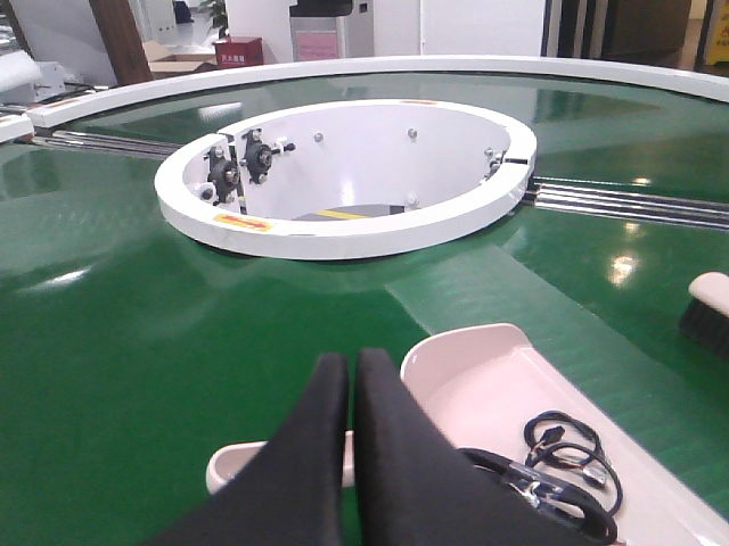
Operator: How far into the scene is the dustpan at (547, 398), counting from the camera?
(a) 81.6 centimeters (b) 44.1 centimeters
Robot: (b) 44.1 centimeters
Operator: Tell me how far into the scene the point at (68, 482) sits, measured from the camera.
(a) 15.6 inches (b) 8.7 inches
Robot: (a) 15.6 inches
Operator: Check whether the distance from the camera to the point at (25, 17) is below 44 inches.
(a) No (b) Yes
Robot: (a) No
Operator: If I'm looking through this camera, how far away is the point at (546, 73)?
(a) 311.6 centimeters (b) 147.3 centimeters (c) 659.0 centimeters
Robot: (b) 147.3 centimeters
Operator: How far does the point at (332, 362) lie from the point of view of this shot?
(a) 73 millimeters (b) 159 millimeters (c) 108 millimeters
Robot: (c) 108 millimeters
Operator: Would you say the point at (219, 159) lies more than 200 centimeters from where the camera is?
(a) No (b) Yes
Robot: (a) No
